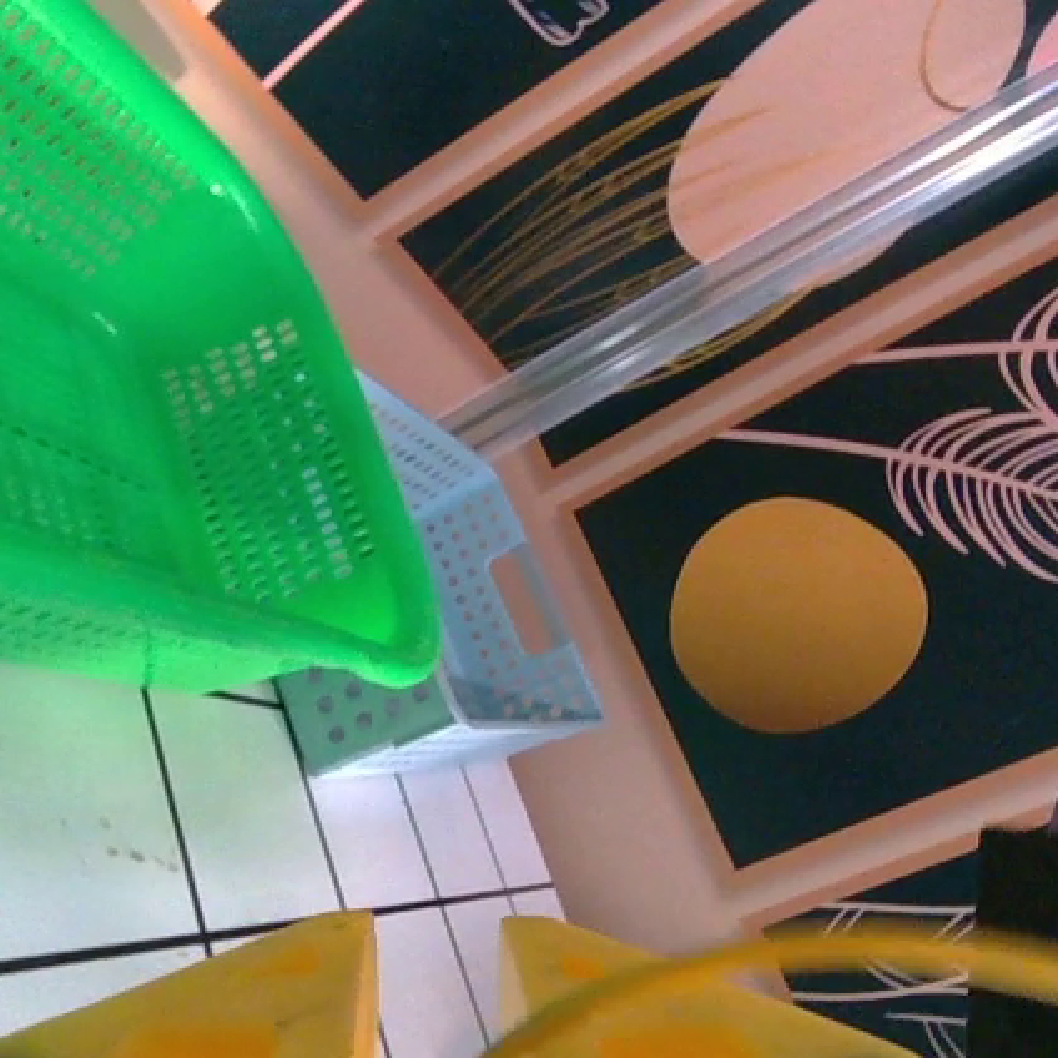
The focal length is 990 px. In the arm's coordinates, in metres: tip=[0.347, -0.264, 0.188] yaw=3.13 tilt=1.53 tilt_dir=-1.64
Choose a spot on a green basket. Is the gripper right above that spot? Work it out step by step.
Green basket: pixel (93, 455)
Spot straight below the gripper: left of the picture
Gap right in the picture ≈ -0.009 m, ignoring height (the point only appears right of the landing spot because of the viewpoint)
Gap up in the picture ≈ 0.320 m
Picture right, in the arm's axes = (cos(yaw), sin(yaw)) = (cos(3.13), sin(3.13)) = (-1.000, 0.012)
Picture up, in the arm's axes = (-sin(yaw), cos(yaw)) = (-0.012, -1.000)
Move = gap right · picture right + gap up · picture up = -0.009 · (-1.000, 0.012) + 0.320 · (-0.012, -1.000) = (0.005, -0.320) m
New position = tip + move = (0.347, -0.264) + (0.005, -0.320) = (0.352, -0.584) m
Distance to move = √(0.005² + (-0.320)²) = 0.320 m
Lined up (within 0.02 m)? 0.320 ≥ 0.02, so no
